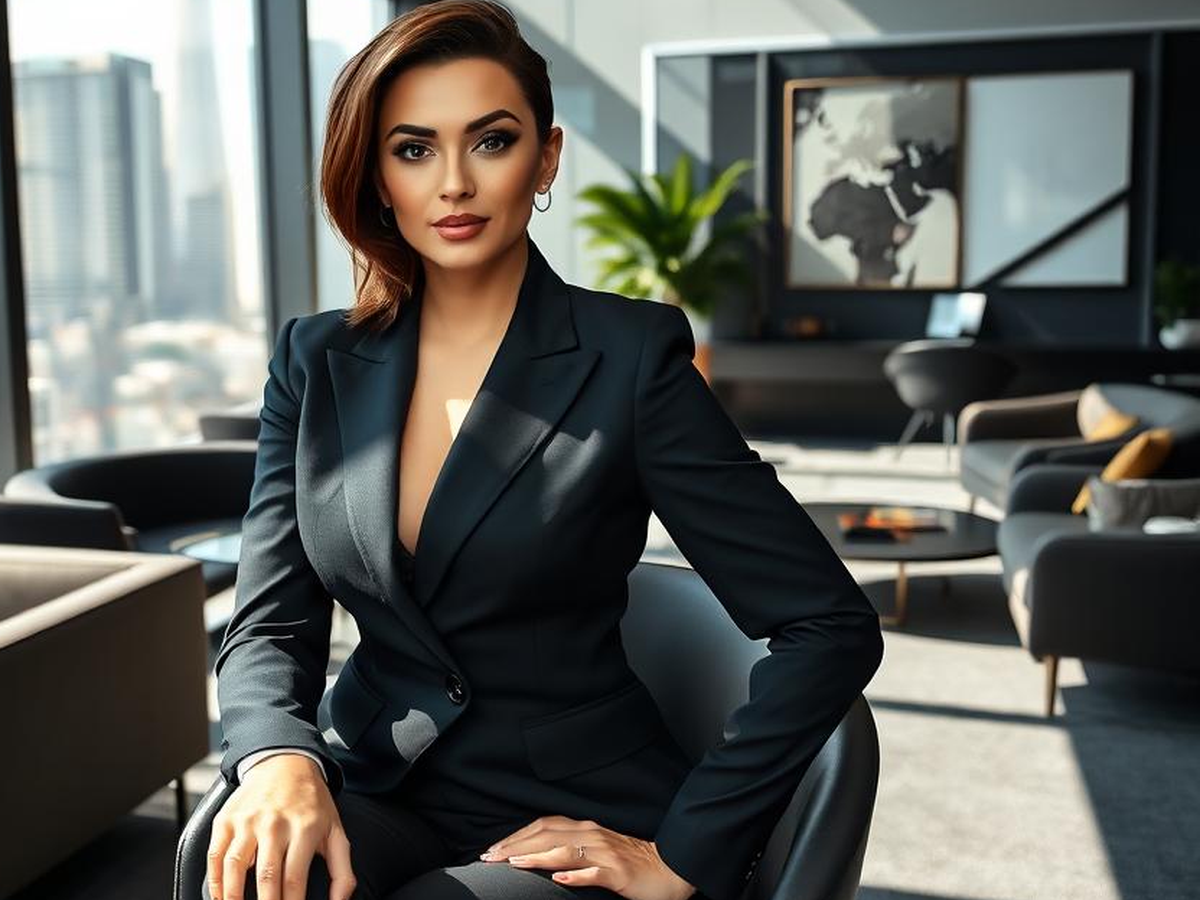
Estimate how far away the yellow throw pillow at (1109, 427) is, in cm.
571.5
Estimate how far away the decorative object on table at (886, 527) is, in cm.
506.2
